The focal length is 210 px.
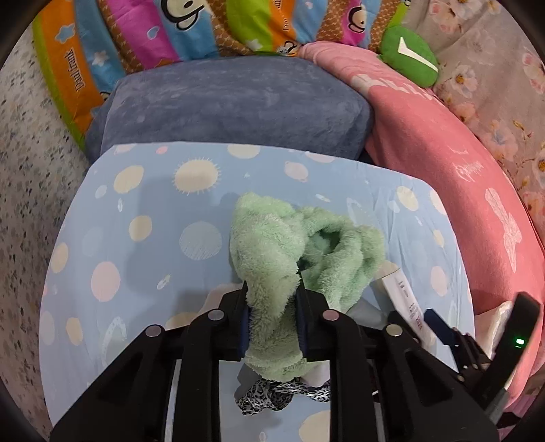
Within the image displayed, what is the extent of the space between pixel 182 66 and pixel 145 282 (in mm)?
638

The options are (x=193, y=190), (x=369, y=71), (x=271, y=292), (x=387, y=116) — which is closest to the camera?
(x=271, y=292)

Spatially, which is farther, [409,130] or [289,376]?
[409,130]

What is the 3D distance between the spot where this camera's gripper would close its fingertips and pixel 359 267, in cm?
7.4

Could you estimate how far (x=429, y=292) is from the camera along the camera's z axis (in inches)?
8.70

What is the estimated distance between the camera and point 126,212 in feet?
0.728

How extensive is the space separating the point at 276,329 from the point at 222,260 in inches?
5.01

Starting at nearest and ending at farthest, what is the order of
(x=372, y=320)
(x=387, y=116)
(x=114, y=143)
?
(x=372, y=320)
(x=114, y=143)
(x=387, y=116)

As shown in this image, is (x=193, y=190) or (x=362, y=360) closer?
(x=362, y=360)

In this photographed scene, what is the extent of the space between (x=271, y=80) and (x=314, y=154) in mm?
330

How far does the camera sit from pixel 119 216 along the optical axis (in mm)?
218

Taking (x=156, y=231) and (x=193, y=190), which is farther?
(x=193, y=190)

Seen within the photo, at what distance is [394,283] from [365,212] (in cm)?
10.8

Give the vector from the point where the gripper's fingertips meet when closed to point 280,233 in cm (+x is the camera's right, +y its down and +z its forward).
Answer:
(0.5, -2.7, 0.5)

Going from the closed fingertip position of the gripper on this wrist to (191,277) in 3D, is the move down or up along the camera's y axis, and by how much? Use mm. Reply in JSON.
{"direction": "down", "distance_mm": 23}

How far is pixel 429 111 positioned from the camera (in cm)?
48.2

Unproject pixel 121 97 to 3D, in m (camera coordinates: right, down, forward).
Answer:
(-0.393, -0.318, 0.362)

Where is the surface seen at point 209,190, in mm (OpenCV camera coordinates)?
(-80, -38, 253)

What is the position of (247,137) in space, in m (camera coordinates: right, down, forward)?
(-0.053, -0.172, 0.407)

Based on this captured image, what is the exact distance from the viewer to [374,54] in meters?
0.692

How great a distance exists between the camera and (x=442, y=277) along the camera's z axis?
0.237 meters

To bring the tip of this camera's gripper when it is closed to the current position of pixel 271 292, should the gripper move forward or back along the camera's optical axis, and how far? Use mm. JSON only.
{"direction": "back", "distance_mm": 29}

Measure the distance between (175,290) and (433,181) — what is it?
557 mm

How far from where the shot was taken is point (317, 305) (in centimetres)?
8.9

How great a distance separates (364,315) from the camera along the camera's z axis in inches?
7.76

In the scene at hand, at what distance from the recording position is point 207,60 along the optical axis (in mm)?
523

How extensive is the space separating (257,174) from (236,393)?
0.854ft
